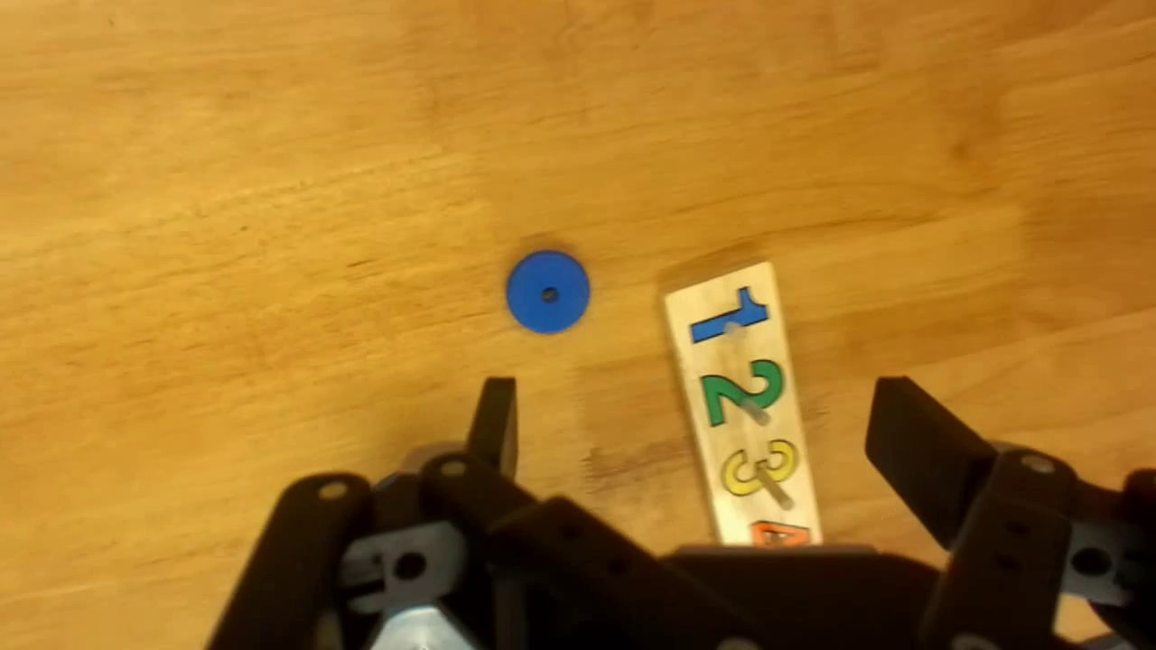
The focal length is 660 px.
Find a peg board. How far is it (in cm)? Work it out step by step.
Pixel: (745, 433)
Edge pixels: (691, 421), (798, 401)
Span in the image = √((798 − 691)² + (421 − 401)²) = 109 px
Real span ≈ 5.5 cm
Distance from the camera = focal length × real span ÷ span in the image = 660 × 5.5 ÷ 109 = 33.3 cm
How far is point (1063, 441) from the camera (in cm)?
37.1
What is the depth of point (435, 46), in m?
0.267
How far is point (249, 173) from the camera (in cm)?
26.9
